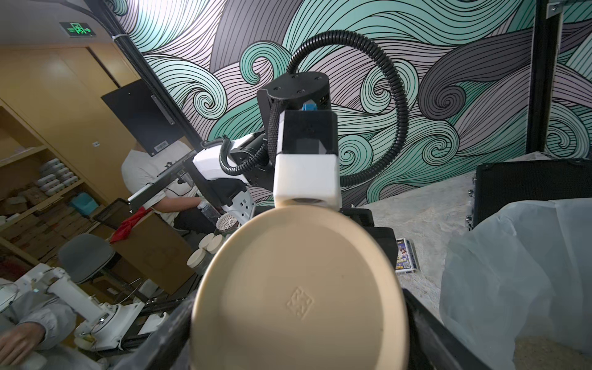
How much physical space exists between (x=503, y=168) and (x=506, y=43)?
1.029ft

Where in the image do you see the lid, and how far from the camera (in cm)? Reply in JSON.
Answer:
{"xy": [298, 294], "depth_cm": 7.9}

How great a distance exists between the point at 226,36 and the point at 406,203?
748mm

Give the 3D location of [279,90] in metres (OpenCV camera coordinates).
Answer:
(-0.020, -0.078, 0.186)

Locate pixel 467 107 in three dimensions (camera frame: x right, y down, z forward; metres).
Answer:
(0.511, -0.218, 0.641)

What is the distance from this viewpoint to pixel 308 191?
0.316ft

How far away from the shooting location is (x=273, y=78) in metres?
0.637

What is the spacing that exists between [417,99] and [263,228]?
71.2 centimetres

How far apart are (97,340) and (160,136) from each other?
0.777m

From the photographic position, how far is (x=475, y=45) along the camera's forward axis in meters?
0.562

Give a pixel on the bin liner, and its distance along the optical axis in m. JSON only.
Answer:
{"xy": [512, 256], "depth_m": 0.230}

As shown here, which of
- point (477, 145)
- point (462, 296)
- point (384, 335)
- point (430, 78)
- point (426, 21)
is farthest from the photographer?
point (477, 145)

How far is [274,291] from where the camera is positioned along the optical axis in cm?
8.0

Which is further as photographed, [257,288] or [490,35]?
[490,35]

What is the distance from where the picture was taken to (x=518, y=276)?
0.230 meters

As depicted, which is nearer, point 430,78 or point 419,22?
point 419,22

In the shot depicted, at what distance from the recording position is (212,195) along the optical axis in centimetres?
46.1

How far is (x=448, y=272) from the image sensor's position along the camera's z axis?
0.221 metres

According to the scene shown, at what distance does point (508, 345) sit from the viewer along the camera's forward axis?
0.771 feet
